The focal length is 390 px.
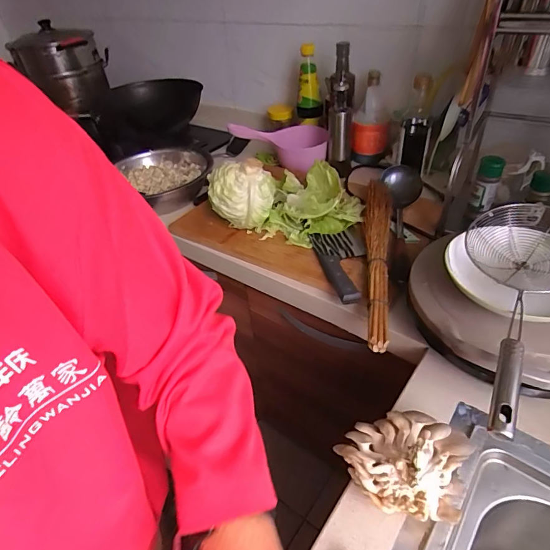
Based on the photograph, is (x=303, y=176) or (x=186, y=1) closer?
(x=303, y=176)

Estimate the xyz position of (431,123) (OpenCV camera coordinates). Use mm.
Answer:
(344, -333, 854)

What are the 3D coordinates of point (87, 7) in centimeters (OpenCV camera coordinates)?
(-72.3, -103.4, 149.8)

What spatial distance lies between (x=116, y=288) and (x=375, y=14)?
40.30 inches

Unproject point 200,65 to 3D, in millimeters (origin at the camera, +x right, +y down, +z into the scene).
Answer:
(-252, -709, 1311)

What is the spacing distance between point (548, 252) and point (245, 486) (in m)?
0.493

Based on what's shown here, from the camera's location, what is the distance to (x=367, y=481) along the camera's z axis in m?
0.387

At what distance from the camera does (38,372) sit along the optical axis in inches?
7.36

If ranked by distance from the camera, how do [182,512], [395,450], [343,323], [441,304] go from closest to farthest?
[182,512]
[395,450]
[441,304]
[343,323]

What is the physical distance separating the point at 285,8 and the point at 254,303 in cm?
85.7

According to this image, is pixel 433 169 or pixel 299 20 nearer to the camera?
pixel 433 169

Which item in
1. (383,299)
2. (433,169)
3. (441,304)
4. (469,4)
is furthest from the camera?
(433,169)

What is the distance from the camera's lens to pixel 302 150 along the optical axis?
0.995 meters

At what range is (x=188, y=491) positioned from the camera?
26.1cm

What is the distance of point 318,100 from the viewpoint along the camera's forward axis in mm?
1071

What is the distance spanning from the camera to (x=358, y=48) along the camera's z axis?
1058 mm

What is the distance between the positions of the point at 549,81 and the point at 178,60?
1115 mm

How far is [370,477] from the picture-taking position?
1.273 ft

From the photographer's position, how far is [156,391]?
297 millimetres

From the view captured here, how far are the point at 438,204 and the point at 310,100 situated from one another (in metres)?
0.489

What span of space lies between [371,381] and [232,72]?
1.060 metres

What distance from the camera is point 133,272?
0.247 m

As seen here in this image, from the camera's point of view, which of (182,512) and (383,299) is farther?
(383,299)
